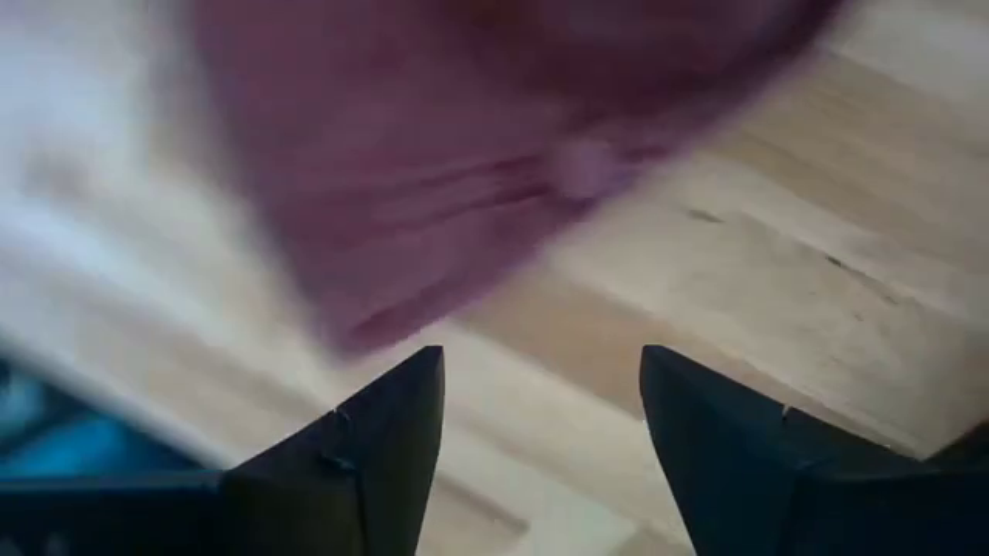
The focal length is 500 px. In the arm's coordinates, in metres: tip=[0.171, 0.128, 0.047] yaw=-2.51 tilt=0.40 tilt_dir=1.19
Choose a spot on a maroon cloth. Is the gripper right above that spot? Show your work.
Maroon cloth: pixel (444, 122)
Where the gripper would land: (601, 247)
Offset right in the image ≈ -0.051 m
Offset up in the image ≈ 0.034 m
Image right, in the arm's axes = (cos(yaw), sin(yaw)) = (cos(-2.51), sin(-2.51)) = (-0.807, -0.590)
Image up, in the arm's axes = (-sin(yaw), cos(yaw)) = (0.590, -0.807)
Move = offset right · image right + offset up · image up = -0.051 · (-0.807, -0.590) + 0.034 · (0.590, -0.807) = (0.061, 0.003) m
Goal = tip + move = (0.171, 0.128) + (0.061, 0.003) = (0.232, 0.131) m
Distance to move = √(0.061² + 0.003²) = 0.061 m
Lined up (within 0.02 m)? 0.061 ≥ 0.02, so no
